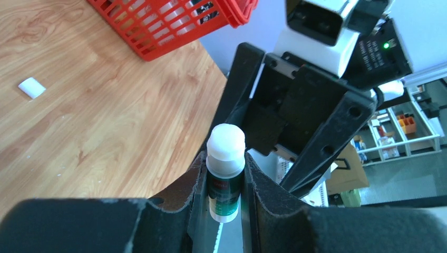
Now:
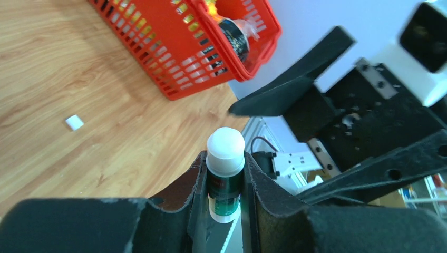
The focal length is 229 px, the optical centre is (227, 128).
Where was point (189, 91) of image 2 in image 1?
[168, 48]
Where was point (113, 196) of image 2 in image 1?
[99, 174]
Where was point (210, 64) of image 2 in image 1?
[194, 8]
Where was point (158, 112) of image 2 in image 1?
[134, 75]
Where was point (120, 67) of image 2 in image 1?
[78, 18]
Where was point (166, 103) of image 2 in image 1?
[141, 64]
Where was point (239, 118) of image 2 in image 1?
[218, 80]
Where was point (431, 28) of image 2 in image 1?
moved
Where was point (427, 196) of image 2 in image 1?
[374, 145]
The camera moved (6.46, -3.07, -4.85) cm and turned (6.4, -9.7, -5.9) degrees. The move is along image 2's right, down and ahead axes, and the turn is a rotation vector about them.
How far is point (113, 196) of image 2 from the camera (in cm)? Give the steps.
Match in image 1: (99, 174)
Lens distortion: small
Without the rotation = (99, 174) rotated by (-6.4, 9.7, 5.9) degrees = (138, 186)
Disparity in x = 138 - 113 = 25 px
Pixels from centre = 138 - 227 = -89 px
Depth = (focal length × move right - pixels from centre × move ahead) / disparity = (229 × 6.46 - (-89) × (-4.85)) / 25 = (1479.34 - 431.65) / 25 = 1047.69 / 25 = 41.9 cm
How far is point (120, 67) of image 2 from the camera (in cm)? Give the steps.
Match in image 1: (78, 18)
Lens distortion: small
Without the rotation = (78, 18) rotated by (-6.4, 9.7, 5.9) degrees = (142, 45)
Disparity in x = 142 - 120 = 22 px
Pixels from centre = 142 - 227 = -85 px
Depth = (focal length × move right - pixels from centre × move ahead) / disparity = (229 × 6.46 - (-85) × (-4.85)) / 22 = (1479.34 - 412.25) / 22 = 1067.09 / 22 = 48.5 cm
